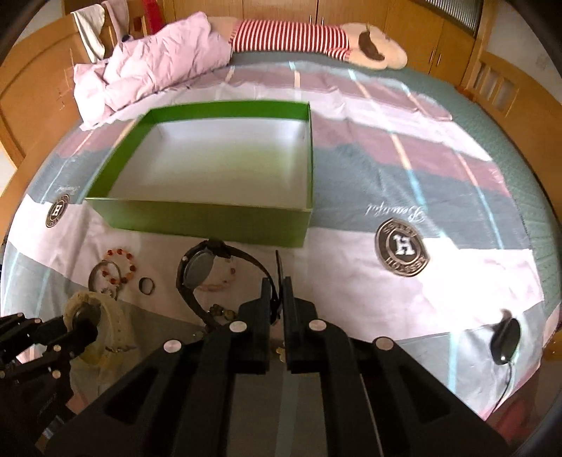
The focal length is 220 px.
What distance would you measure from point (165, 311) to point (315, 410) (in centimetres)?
18.5

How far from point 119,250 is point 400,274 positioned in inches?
13.97

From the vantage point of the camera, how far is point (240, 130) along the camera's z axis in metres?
0.328

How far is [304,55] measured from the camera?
2.230 ft

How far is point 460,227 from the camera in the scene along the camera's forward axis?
0.258 metres

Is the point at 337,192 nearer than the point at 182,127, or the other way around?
the point at 337,192

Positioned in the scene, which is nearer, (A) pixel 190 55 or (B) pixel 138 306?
(B) pixel 138 306

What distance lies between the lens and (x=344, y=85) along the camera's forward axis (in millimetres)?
494

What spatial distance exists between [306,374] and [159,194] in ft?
0.961

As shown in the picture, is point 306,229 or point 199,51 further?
point 199,51

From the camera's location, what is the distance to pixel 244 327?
0.077 m

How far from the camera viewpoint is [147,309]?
7.75 inches

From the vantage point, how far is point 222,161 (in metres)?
0.310

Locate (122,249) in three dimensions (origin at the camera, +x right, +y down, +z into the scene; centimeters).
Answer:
(-20.5, 2.7, 23.1)

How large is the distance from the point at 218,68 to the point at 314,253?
2.259ft

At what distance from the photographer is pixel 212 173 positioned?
0.973 ft

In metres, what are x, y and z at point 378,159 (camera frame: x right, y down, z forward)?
(0.170, -0.118, 0.326)
